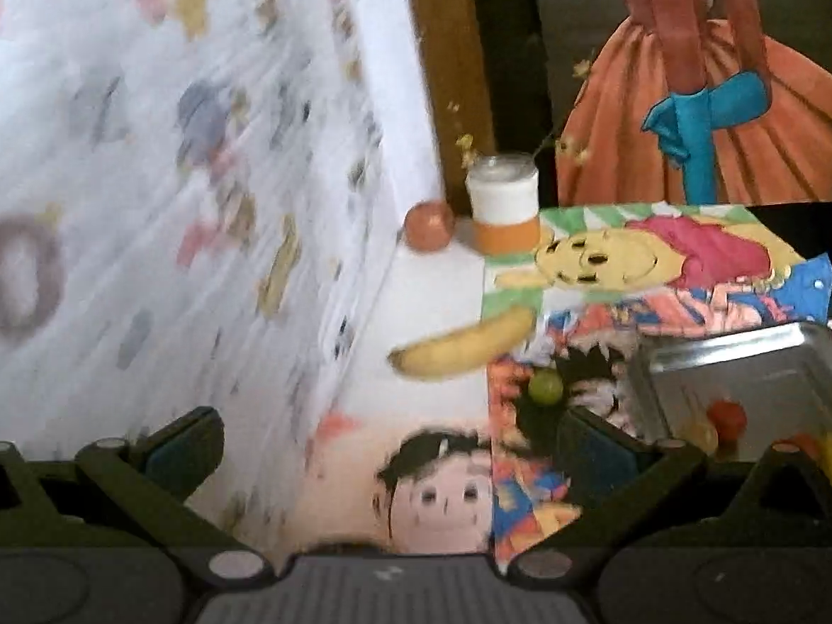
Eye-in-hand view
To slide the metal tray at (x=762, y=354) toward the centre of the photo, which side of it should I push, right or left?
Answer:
right
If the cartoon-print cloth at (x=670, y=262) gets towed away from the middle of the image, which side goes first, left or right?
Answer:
right
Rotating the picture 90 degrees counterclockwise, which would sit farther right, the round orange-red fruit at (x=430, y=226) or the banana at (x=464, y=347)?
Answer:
the banana
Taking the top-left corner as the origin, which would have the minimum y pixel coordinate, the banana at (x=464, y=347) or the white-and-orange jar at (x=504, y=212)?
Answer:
the white-and-orange jar
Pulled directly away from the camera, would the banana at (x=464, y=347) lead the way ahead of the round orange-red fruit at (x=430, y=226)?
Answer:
no
